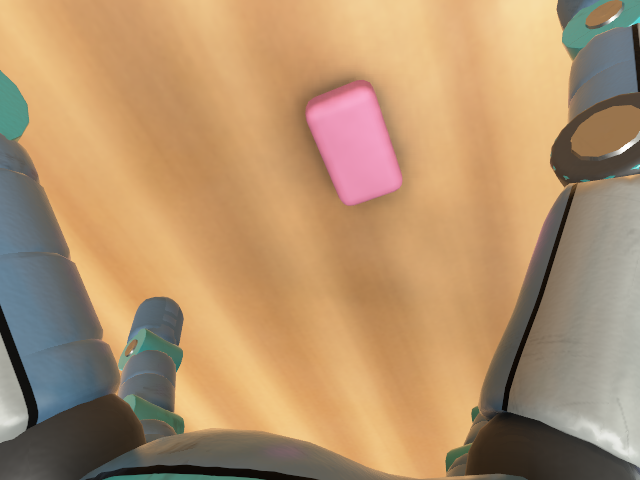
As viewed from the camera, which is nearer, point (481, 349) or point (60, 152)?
point (60, 152)

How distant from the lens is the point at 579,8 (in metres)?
0.080

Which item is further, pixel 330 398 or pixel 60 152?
pixel 330 398

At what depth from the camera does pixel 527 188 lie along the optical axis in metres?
0.204

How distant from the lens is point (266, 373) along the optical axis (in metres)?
0.270

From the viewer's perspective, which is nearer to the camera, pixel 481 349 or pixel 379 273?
pixel 379 273

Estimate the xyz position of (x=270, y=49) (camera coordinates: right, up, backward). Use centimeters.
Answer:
(-1.8, 7.0, -17.1)

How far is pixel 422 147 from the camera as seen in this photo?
7.59 inches

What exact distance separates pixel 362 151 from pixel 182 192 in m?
0.082

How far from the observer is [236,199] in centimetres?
20.6

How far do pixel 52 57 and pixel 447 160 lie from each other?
158mm

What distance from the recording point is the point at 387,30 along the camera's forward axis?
16.7cm

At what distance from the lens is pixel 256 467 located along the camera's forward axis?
33mm

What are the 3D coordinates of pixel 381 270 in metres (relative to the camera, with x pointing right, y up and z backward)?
(0.030, -0.015, -0.229)

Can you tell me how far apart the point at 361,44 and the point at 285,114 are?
39 mm

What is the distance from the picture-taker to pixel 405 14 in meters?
0.165

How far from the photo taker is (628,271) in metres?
0.049

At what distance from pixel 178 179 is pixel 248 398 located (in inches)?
5.85

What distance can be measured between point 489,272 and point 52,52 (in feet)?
0.684

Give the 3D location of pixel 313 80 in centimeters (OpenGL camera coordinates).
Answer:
(-0.2, 6.0, -17.7)

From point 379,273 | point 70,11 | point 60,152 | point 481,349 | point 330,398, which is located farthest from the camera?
point 330,398

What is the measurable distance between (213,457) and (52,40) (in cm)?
18.4

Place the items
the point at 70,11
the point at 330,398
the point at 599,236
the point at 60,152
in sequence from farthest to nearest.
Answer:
the point at 330,398, the point at 60,152, the point at 70,11, the point at 599,236
